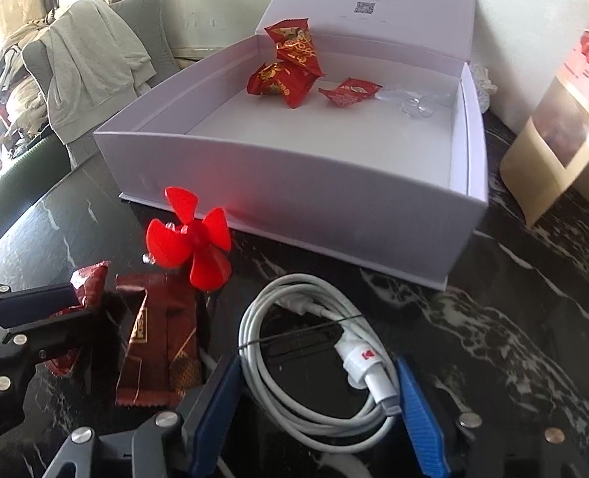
Compare the depth of the spot at (261, 30) and the spot at (399, 468). Which is farther?
Answer: the spot at (261, 30)
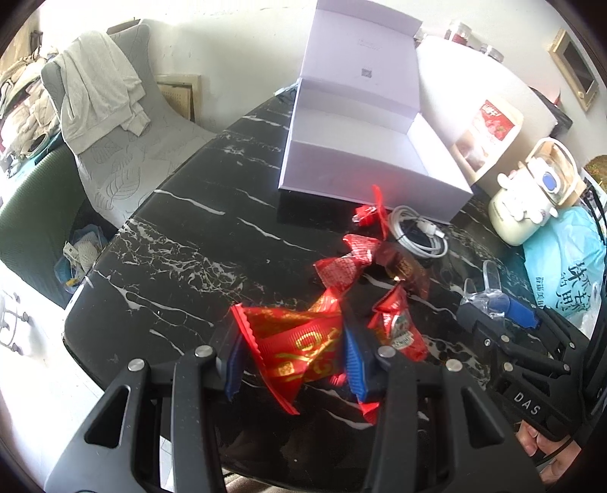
Compare the depth of the spot at (354, 248) and the spot at (342, 99). Which is farther?
Answer: the spot at (342, 99)
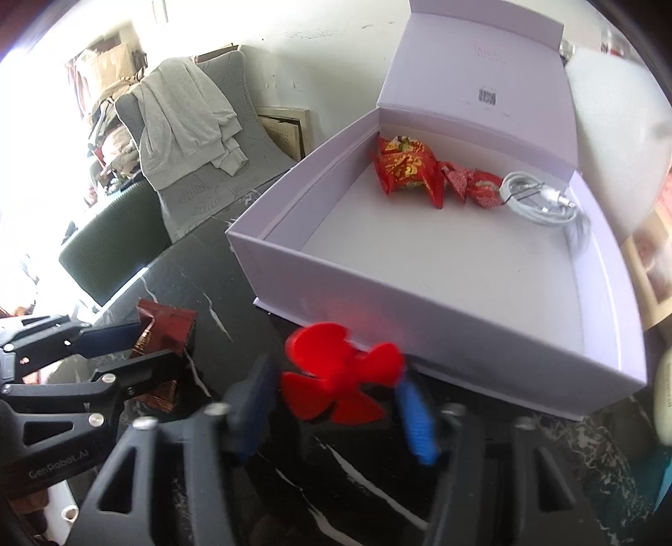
Compare the depth of the spot at (413, 285) and the spot at (189, 233). Which is farther?
Answer: the spot at (189, 233)
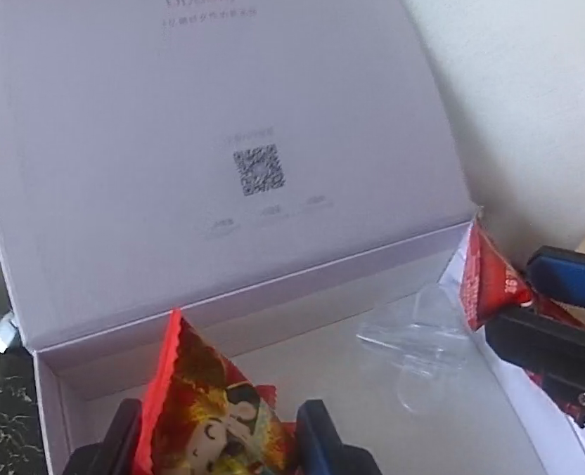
Compare the depth of the spot at (90, 74) and the spot at (477, 171). Which is farther?
Answer: the spot at (477, 171)
